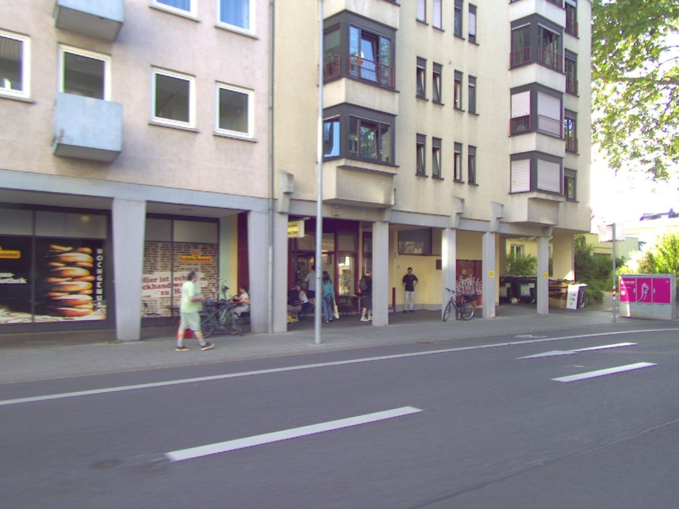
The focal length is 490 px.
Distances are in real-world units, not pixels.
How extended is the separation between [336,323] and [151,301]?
19.1ft

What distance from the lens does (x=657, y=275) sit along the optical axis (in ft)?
70.8

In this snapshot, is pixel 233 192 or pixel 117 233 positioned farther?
pixel 233 192

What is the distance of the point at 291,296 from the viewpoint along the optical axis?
627 inches

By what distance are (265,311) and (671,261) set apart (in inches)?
777

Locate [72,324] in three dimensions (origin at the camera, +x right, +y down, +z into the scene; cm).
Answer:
(-764, 193, 1339)

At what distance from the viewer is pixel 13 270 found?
41.3ft

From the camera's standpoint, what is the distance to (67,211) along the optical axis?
13434 mm

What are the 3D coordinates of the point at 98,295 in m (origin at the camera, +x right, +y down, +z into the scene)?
(-7.06, 1.16, 13.81)

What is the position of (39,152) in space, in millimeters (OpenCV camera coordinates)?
(-6690, -2204, 10501)

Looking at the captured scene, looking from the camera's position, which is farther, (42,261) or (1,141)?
(42,261)

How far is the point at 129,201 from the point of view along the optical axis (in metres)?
11.6

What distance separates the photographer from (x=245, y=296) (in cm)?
1551

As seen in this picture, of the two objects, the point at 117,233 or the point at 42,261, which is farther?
the point at 42,261

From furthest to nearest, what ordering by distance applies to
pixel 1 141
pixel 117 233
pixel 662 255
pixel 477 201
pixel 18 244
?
pixel 662 255, pixel 477 201, pixel 18 244, pixel 117 233, pixel 1 141

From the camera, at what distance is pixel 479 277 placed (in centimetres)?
1975

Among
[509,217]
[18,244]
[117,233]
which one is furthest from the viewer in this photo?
[509,217]

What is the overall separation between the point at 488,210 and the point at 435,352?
11.0 metres

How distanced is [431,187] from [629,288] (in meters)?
11.2

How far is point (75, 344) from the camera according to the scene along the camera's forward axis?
10.2m

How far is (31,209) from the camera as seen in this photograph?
42.3 ft

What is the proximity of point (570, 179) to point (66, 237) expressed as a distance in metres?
21.5

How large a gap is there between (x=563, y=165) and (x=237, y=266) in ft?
52.7
